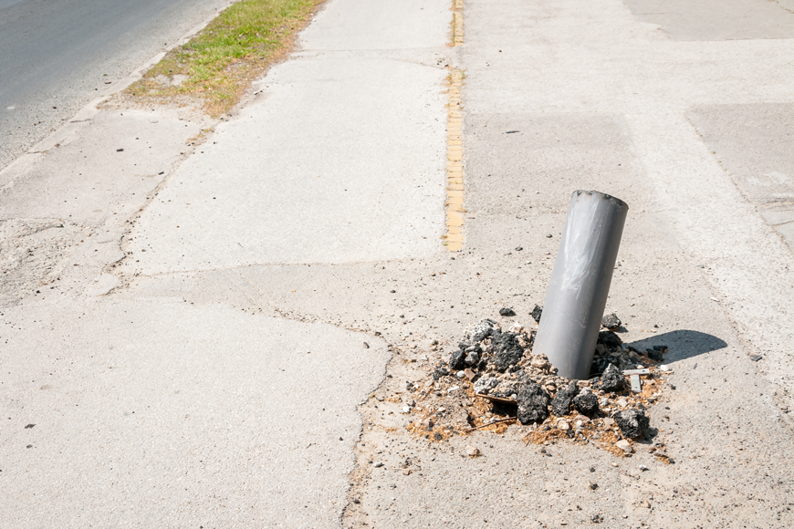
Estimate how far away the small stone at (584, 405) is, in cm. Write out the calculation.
Edge pixels: (573, 403), (598, 403)
True size: about 14.2 cm
Size in the image = 598 - 573 = 25 px
Focal length: about 630 px
Depth = focal length * true size / size in the image = 630 * 14.2 / 25 = 357.8 cm
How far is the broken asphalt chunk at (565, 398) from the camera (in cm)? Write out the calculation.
Edge pixels: (574, 380), (557, 416)
True size: about 22.5 cm
Size in the image = sqrt((574 - 557)^2 + (416 - 380)^2) = 40 px
Depth = focal length * true size / size in the image = 630 * 22.5 / 40 = 354.4 cm
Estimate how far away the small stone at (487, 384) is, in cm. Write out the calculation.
Edge pixels: (475, 392), (494, 377)
True size: about 14.7 cm
Size in the image = sqrt((494 - 475)^2 + (392 - 377)^2) = 24 px
Depth = focal length * true size / size in the image = 630 * 14.7 / 24 = 385.9 cm
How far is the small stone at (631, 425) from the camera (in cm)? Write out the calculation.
Edge pixels: (614, 418), (649, 418)
True size: about 18.5 cm
Size in the image = 649 - 614 = 35 px
Depth = focal length * true size / size in the image = 630 * 18.5 / 35 = 333.0 cm
